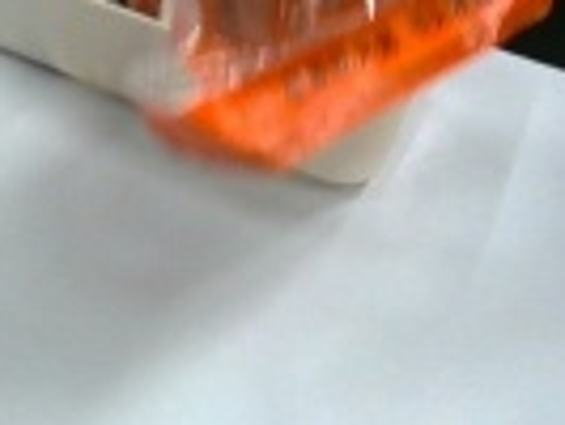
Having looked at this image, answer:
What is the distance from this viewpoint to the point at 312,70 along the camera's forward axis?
9.20 inches

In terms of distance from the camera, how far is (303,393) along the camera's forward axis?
31.7 centimetres

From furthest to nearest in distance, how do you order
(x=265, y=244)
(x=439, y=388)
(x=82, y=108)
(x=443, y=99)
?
(x=443, y=99), (x=82, y=108), (x=265, y=244), (x=439, y=388)

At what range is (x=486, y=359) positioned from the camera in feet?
1.15

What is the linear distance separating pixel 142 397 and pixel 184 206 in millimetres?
101

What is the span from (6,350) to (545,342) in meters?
0.20

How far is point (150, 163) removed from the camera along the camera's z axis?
1.302 ft

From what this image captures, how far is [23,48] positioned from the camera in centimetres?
42.8

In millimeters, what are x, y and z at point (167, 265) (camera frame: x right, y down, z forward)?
(-44, 20, 349)

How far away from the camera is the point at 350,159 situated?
398mm

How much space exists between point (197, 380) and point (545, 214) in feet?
0.66

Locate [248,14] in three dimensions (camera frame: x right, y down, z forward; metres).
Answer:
(-0.009, -0.049, 0.225)

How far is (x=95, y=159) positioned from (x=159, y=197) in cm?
3.5

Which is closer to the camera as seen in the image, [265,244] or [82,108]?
[265,244]

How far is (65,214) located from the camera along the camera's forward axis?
35.8cm

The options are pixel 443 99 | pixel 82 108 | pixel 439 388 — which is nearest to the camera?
pixel 439 388

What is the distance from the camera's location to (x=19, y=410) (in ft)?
0.93

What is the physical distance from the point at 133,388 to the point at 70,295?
46mm

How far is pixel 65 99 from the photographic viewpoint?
0.42m

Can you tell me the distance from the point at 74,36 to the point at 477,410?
0.757 ft

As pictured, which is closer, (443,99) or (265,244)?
(265,244)

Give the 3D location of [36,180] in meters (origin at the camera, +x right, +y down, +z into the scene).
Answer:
(-0.101, -0.013, 0.369)
